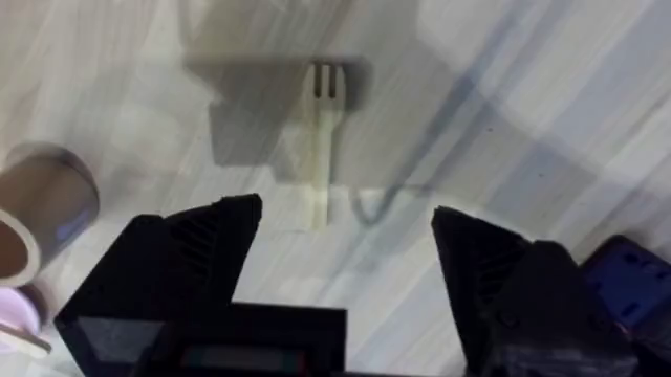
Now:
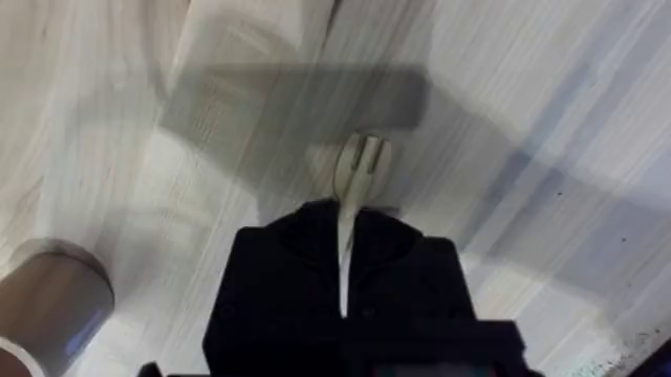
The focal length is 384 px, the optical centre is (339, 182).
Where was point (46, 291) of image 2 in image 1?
[40, 182]
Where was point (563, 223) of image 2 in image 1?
[492, 156]
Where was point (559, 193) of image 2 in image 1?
[489, 129]
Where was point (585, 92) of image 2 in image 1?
[512, 40]
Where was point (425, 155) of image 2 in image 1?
[380, 86]
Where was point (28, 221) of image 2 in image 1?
[23, 124]
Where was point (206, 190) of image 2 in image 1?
[189, 105]
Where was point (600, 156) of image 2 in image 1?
[523, 98]
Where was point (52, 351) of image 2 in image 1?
[45, 230]
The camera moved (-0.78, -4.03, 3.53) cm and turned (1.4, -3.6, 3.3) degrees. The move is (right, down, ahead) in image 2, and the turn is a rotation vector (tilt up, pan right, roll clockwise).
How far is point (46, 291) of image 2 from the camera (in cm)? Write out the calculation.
Same point in image 1: (40, 182)
Lens distortion: small
With the camera's turn undone = (40, 182) rotated by (-1.4, 3.6, -3.3) degrees = (77, 207)
Disparity in y = 207 − 291 = -84 px
Pixels from centre = 207 − 182 = 25 px
Depth = (focal length × move down − pixels from centre × move ahead) ÷ disparity = (384 × (-4.03) − 25 × 3.53) ÷ (-84) = (-1547.52 − 88.25) ÷ (-84) = -1635.77 ÷ (-84) = 19.5 cm
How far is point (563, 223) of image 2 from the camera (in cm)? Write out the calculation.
Same point in image 1: (492, 156)
Lens distortion: small
With the camera's turn undone = (492, 156) rotated by (-1.4, 3.6, -3.3) degrees = (519, 155)
Disparity in y = 155 − 223 = -68 px
Pixels from centre = 155 − 182 = -27 px
Depth = (focal length × move down − pixels from centre × move ahead) ÷ disparity = (384 × (-4.03) − (-27) × 3.53) ÷ (-68) = (-1547.52 − (-95.31)) ÷ (-68) = -1452.21 ÷ (-68) = 21.4 cm
